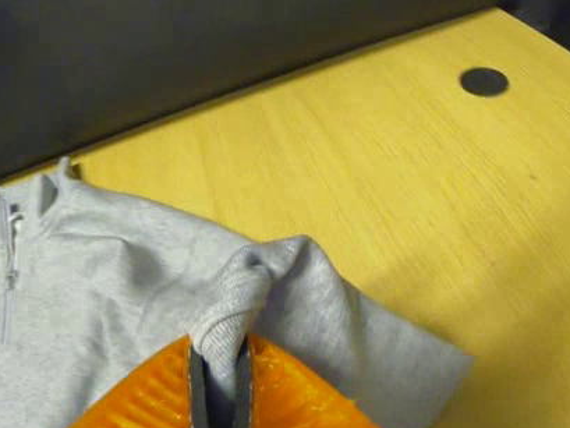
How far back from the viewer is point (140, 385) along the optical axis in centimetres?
10.9

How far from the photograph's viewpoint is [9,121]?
452mm

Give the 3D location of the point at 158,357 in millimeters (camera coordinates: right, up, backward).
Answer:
(-36, -51, -126)

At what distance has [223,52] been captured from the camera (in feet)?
1.520

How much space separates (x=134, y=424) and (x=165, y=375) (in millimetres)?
25

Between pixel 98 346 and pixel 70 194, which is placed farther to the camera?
pixel 70 194

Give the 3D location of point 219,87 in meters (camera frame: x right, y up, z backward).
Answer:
(-0.075, 0.169, -0.503)

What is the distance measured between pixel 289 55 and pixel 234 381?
45.4 centimetres

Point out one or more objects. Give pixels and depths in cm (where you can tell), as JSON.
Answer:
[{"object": "sleeve", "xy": [357, 339]}, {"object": "grey zip-neck garment", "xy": [21, 325], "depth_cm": 33.2}]

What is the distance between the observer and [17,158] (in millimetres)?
496

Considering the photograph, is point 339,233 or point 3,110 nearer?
point 339,233

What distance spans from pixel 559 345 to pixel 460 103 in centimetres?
29.7

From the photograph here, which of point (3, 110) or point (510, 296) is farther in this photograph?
point (3, 110)

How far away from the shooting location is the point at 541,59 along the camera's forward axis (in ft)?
1.499

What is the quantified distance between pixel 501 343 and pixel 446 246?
10.2 cm

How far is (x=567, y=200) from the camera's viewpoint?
0.337 metres

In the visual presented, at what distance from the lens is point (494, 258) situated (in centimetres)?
32.5

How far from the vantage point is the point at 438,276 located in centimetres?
32.8
